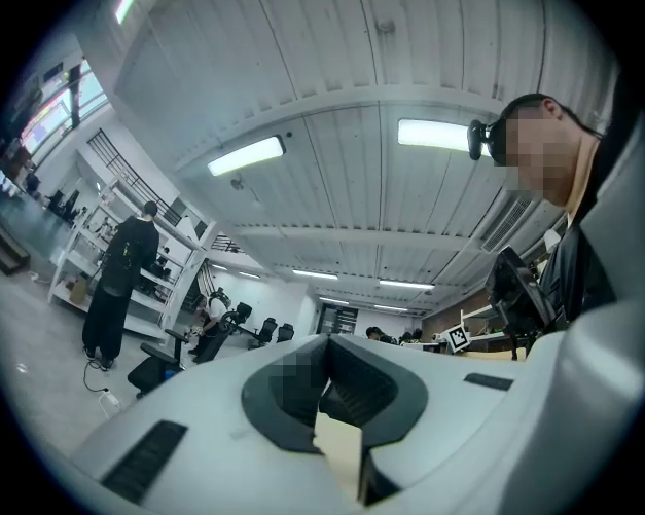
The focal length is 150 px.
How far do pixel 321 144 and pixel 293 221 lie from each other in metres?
1.533

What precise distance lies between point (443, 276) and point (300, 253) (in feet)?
11.575

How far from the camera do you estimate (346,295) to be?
5.604 metres

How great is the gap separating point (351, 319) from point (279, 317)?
2.677m

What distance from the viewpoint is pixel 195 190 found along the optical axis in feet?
7.942

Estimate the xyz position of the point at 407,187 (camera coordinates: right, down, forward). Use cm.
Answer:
(99.4, -81.3, 158.3)

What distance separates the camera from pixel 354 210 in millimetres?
2155

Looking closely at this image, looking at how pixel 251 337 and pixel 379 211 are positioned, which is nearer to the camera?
pixel 379 211

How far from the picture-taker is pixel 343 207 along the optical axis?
215.4 cm

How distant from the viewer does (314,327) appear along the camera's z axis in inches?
226.93

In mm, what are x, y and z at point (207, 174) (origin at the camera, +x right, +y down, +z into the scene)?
(-1921, -1386, 2047)

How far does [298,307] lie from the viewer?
5.075 m

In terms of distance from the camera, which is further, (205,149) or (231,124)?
(205,149)

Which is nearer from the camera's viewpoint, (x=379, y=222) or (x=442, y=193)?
(x=442, y=193)

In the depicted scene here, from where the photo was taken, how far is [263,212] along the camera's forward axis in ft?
8.870

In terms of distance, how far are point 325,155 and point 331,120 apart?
0.392 meters

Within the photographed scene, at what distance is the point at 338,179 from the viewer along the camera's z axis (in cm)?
175.8

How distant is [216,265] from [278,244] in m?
4.644

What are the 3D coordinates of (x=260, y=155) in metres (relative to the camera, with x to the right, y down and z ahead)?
(-0.595, -0.982, 1.277)

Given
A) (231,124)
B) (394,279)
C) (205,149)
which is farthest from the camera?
(394,279)

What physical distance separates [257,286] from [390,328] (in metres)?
5.302

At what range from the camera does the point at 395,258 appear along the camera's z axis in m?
3.000

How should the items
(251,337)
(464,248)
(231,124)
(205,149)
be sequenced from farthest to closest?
(251,337)
(464,248)
(205,149)
(231,124)
